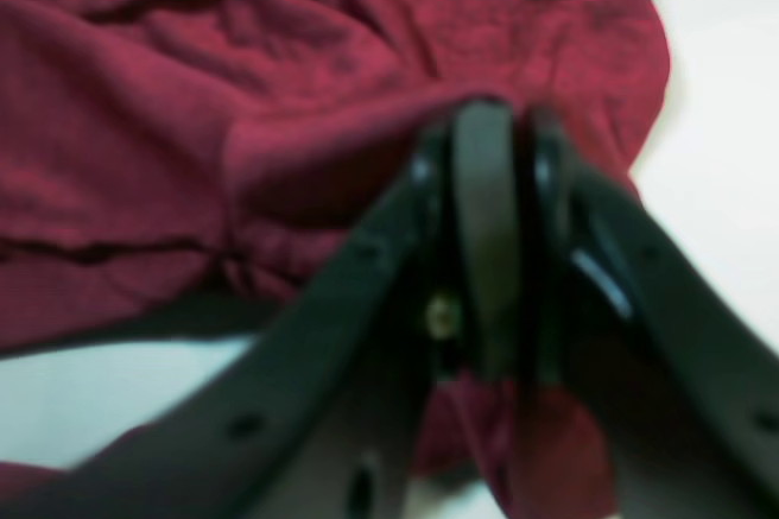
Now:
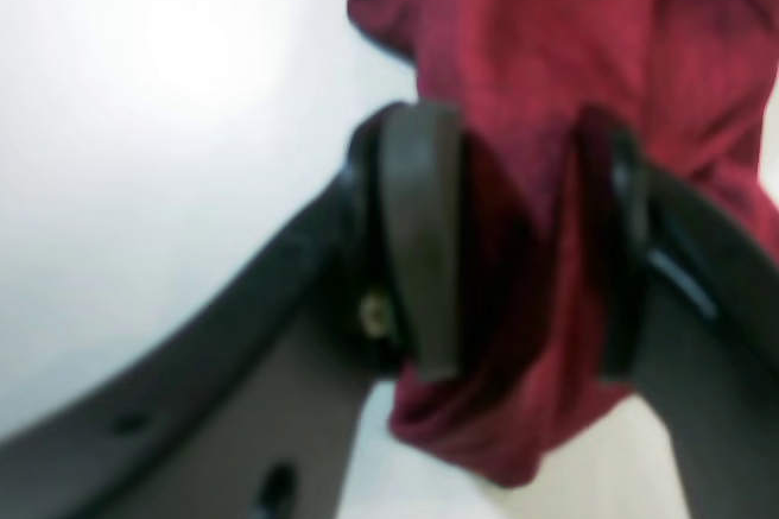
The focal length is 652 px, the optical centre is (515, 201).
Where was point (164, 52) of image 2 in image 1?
hidden
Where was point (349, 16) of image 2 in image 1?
hidden
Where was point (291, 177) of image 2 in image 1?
hidden
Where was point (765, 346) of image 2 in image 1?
on the gripper
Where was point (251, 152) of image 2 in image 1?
hidden
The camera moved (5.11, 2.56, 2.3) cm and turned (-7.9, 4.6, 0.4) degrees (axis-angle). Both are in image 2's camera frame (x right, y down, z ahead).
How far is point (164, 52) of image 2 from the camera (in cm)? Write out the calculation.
Same point in image 1: hidden, so can't triangulate
Depth by eye ≈ 19.0 cm
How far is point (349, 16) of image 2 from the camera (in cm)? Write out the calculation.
Same point in image 1: hidden, so can't triangulate
Depth by eye ≈ 18.9 cm
